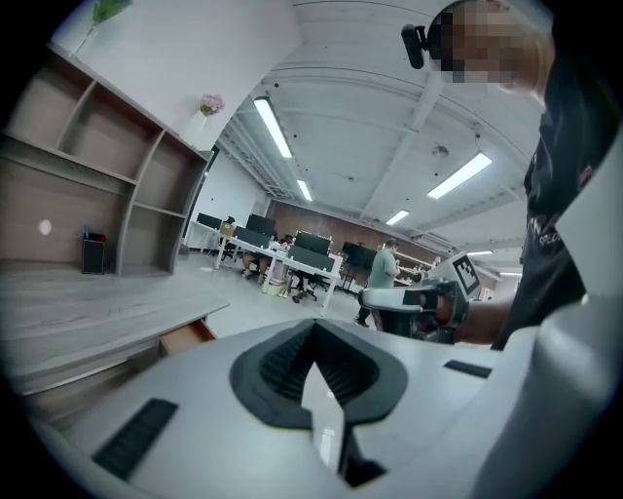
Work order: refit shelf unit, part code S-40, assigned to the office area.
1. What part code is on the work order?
The part code is S-40.
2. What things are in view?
A wooden shelf unit, a pen holder, flowers in a vase, office desks with monitors, ceiling lights and several people.
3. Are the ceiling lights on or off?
On
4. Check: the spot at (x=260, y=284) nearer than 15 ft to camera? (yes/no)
Yes.
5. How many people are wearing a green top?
One
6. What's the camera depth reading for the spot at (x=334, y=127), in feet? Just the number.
5.9
